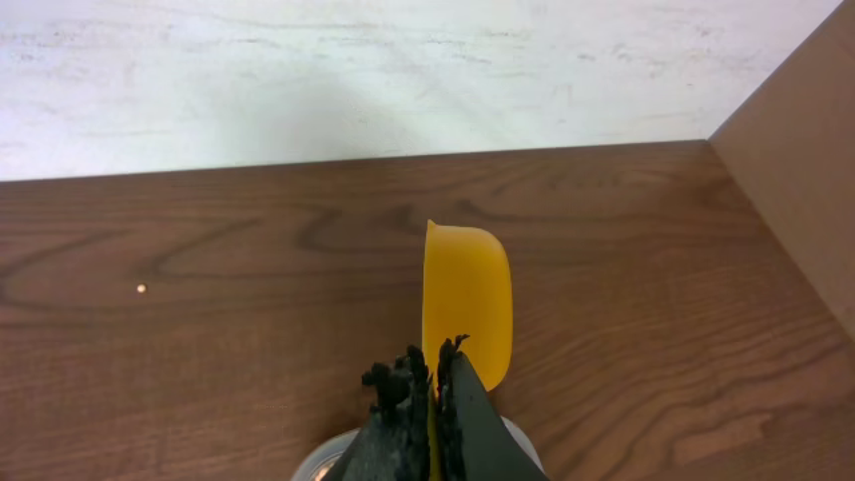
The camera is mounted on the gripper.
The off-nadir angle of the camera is 33°.
